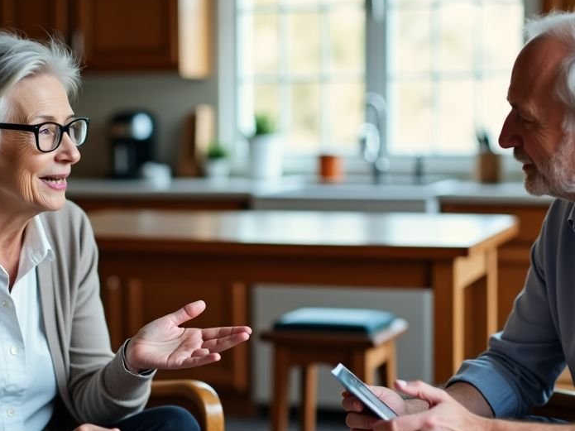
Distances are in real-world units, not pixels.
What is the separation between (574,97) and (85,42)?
12.6 feet

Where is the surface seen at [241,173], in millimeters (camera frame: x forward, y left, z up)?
(5371, 219, 199)

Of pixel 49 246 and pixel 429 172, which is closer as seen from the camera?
pixel 49 246

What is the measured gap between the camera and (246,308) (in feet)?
15.5

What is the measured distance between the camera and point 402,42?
5.16m

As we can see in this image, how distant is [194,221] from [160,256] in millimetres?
428

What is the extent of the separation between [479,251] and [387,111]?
7.13 ft

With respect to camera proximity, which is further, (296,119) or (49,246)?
(296,119)

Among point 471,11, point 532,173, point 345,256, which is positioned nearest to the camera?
point 532,173

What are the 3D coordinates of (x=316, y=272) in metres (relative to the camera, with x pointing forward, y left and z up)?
(3.09, -0.08, -0.16)

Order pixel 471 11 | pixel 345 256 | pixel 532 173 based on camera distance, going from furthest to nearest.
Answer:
pixel 471 11 → pixel 345 256 → pixel 532 173

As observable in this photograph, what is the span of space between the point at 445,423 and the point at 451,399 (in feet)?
0.23

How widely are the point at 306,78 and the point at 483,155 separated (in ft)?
3.42

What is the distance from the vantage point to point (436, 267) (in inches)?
117

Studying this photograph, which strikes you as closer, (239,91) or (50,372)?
(50,372)

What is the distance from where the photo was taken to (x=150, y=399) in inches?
86.6

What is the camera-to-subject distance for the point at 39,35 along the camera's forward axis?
5330mm

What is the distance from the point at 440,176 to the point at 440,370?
7.08 ft

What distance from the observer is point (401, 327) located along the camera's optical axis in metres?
3.57

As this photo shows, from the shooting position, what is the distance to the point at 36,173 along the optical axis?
1.97 metres

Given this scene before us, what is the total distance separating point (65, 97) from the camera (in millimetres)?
2048

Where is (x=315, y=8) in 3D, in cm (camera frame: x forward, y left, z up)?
(528, -13, 96)

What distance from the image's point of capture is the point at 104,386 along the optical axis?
205 centimetres
